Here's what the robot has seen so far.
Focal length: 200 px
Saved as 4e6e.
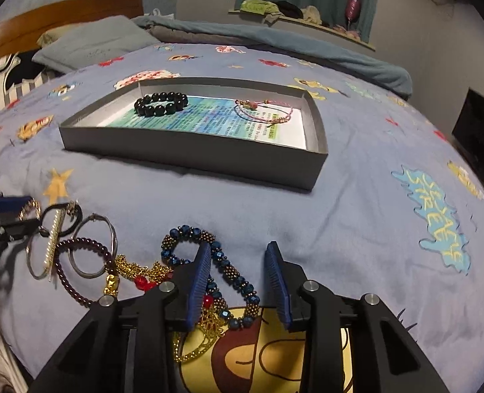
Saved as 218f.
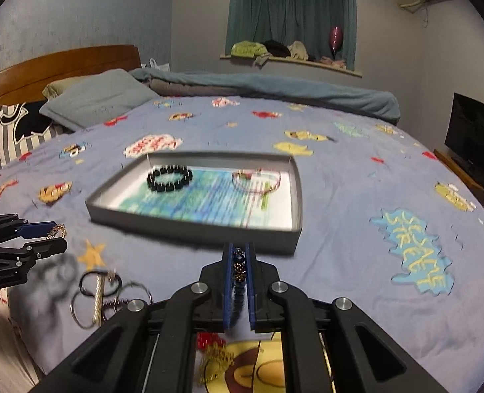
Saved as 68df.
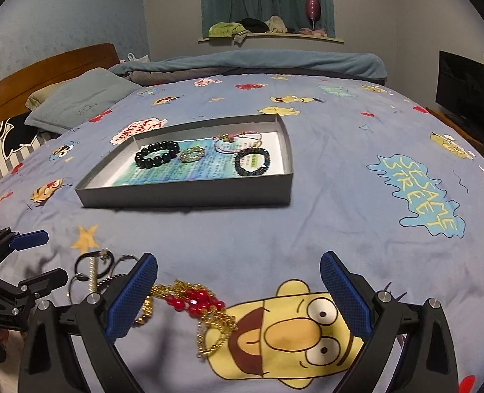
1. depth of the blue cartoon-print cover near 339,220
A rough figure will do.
about 7 in
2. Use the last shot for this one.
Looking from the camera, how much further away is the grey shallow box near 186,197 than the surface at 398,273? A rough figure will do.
about 3 in
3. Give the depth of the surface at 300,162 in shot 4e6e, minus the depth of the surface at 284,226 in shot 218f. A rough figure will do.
-4 in
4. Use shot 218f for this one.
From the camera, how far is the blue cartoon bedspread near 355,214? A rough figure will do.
about 10 in
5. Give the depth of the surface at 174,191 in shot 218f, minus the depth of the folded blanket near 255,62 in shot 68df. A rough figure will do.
-27 in
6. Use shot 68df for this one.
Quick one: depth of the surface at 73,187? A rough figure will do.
about 12 in
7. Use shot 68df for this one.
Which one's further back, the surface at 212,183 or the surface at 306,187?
the surface at 306,187
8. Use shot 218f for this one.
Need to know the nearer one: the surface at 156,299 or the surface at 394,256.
the surface at 156,299
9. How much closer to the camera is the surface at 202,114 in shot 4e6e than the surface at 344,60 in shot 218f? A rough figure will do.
60 in
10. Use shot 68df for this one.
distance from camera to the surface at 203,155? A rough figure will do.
about 12 in
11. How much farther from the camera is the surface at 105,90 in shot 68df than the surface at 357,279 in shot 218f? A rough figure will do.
27 in
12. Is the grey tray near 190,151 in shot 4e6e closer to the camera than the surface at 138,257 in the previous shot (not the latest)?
yes
